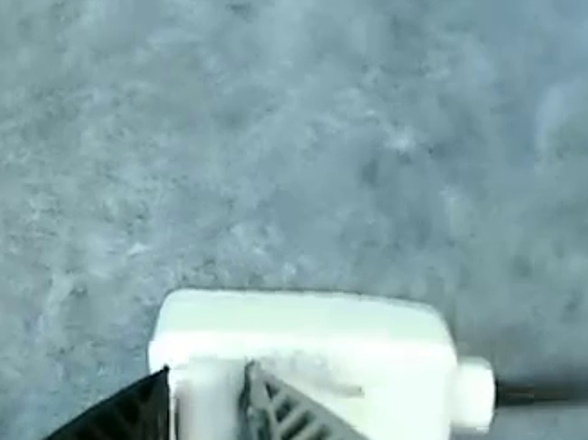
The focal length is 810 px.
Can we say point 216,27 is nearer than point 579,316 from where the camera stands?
Yes

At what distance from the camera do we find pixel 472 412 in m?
0.133

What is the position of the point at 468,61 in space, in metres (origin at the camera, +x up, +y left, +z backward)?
(0.022, -0.024, -0.120)

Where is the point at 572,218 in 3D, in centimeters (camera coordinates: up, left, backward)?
(0.0, -4.2, -12.9)

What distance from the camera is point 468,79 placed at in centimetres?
12.1

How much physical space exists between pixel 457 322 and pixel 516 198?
22 millimetres

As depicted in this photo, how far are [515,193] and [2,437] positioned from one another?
0.311ft

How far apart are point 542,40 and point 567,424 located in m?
0.066

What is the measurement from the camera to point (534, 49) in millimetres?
120

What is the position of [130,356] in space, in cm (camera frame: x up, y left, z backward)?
(-2.3, 2.7, -13.4)

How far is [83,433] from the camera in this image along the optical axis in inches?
4.21

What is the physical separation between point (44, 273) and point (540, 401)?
0.086 metres

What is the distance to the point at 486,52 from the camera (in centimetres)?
11.9

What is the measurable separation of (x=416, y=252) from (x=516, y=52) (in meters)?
0.032

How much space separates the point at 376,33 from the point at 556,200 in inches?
1.50

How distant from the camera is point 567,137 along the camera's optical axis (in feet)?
0.409

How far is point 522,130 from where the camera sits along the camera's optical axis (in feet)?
0.406

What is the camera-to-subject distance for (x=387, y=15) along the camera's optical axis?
4.59 inches

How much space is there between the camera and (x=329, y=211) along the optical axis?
12.6 centimetres
